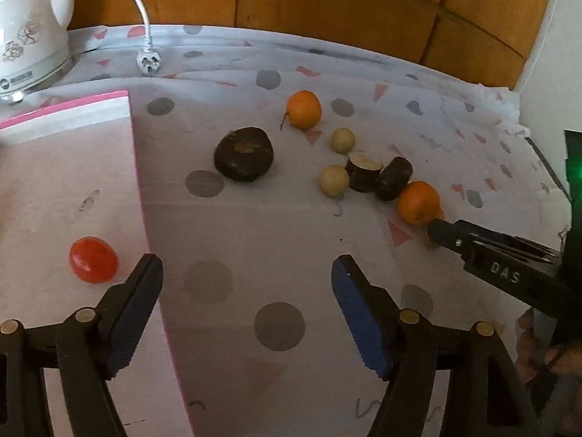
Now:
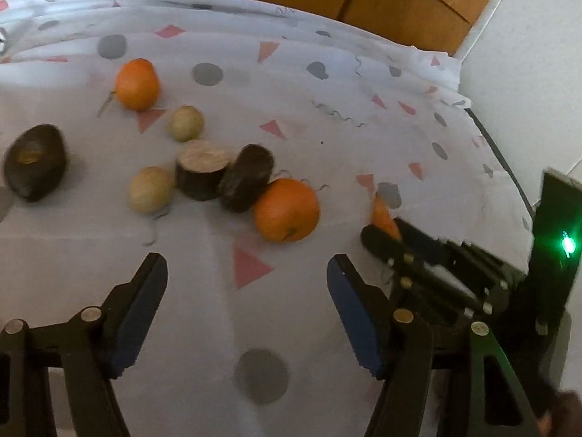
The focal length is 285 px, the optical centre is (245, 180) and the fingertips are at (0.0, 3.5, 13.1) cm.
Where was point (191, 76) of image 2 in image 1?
[331, 108]
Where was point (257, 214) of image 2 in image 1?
[400, 203]
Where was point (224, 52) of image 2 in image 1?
[350, 91]
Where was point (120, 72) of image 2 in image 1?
[289, 99]
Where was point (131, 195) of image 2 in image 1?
[325, 182]
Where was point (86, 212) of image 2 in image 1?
[289, 192]
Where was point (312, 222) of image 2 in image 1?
[435, 209]
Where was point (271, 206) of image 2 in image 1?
[411, 197]
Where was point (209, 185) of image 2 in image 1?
[370, 180]
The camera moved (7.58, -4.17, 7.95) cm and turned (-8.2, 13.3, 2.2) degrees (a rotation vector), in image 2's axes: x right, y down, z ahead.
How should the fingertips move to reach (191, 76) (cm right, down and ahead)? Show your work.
Same point in image 1: (331, 108)
Lens distortion: too large to triangulate
Depth by eye ≈ 25.2 cm
Right of the camera ≈ -5.1 cm
Down from the camera ≈ -9.7 cm
From the fingertips = (right, down, depth) - fingertips = (-5.1, -9.7, 25.2) - (0.0, 3.5, 13.1) = (-5.1, -13.2, 12.1) cm
Between the fingers? no
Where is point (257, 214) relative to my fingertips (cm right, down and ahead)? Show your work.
Same point in image 1: (400, 203)
Lens distortion: too large to triangulate
Depth by eye ≈ 16.0 cm
Right of the camera = (x - centre x) * depth / focal length = (257 - 245) * 16.0 / 285 = 0.7 cm
Down from the camera = (y - centre y) * depth / focal length = (214 - 180) * 16.0 / 285 = 1.9 cm
From the fingertips = (right, down, depth) - fingertips = (0.7, 1.9, 16.0) - (0.0, 3.5, 13.1) = (0.7, -1.6, 2.9) cm
Between the fingers? no
